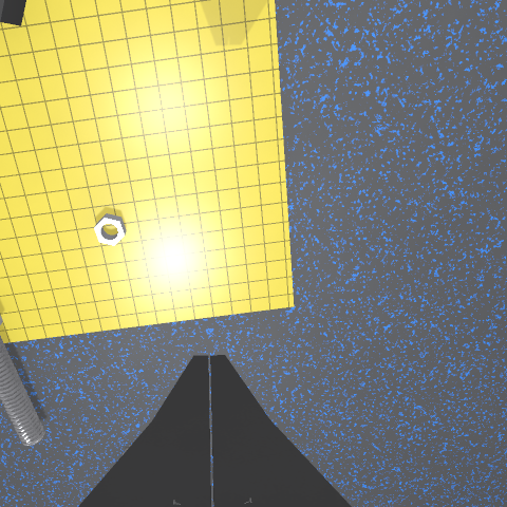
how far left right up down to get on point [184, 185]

Approximately 0.6 inches left and 1.1 inches up.

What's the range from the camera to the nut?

Maybe 13.4 inches.

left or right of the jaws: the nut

Going by the photo, left.

